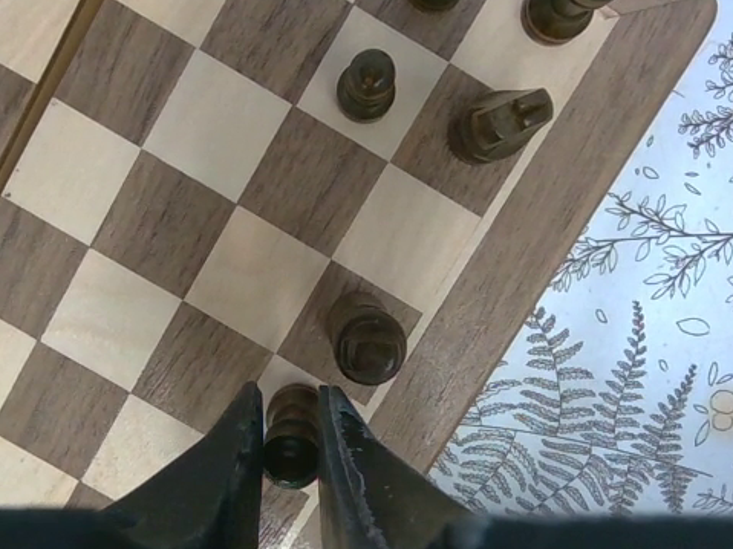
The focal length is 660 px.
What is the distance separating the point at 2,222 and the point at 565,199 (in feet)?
0.510

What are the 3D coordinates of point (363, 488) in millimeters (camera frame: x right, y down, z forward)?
(-1, 28, 84)

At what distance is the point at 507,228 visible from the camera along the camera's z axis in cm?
18.8

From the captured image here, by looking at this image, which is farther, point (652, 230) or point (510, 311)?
point (652, 230)

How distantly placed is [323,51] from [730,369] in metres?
0.161

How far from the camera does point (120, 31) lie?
17.5 centimetres

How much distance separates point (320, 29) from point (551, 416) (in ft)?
0.451

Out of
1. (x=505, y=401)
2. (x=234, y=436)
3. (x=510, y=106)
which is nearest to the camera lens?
(x=234, y=436)

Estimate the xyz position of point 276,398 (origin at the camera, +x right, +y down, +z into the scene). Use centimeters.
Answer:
(-2.5, 3.4, 18.1)

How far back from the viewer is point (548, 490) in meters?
0.219

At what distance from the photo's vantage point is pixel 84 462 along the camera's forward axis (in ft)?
0.591

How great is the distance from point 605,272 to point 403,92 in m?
0.088

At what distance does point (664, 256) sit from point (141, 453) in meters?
0.171

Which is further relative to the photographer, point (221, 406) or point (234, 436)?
point (221, 406)

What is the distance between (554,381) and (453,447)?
38 millimetres

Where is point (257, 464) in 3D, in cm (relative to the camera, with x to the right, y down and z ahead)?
(-1.8, 3.2, 10.8)

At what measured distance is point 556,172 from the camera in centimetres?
18.8

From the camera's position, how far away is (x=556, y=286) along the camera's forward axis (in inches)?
8.49

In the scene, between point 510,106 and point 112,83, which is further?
point 112,83

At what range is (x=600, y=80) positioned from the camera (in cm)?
18.8

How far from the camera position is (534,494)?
0.716 ft

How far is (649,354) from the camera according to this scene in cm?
21.9

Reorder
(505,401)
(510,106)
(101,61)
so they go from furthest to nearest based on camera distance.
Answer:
(505,401)
(101,61)
(510,106)
